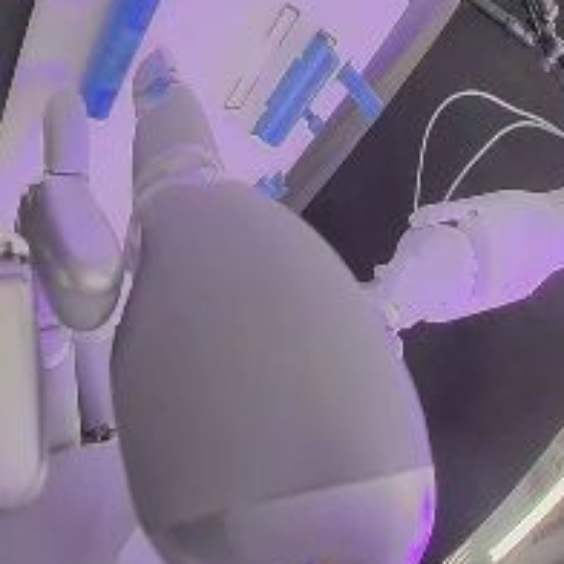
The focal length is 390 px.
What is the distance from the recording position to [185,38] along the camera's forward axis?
0.15 meters

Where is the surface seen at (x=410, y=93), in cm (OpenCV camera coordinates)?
(27.4, -28.8, 75.8)

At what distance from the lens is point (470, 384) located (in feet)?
3.52

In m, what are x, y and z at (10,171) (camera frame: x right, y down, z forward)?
(-0.101, -0.032, 0.118)

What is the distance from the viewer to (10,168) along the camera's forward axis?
11.7 cm

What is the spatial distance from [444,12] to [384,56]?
9.75 inches

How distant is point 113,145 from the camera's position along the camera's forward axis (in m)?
0.16

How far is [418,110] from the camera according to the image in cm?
76.1

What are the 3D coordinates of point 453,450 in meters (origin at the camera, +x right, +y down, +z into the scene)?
(0.526, 0.398, 1.135)

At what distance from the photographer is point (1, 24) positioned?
0.08 meters

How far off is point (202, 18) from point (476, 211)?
42.6 centimetres

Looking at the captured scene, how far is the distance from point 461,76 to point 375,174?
9.46 inches

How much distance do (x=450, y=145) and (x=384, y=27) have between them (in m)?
0.47

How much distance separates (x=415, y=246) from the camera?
0.46 metres

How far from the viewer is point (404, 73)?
2.118 ft

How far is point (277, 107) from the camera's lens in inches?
8.75
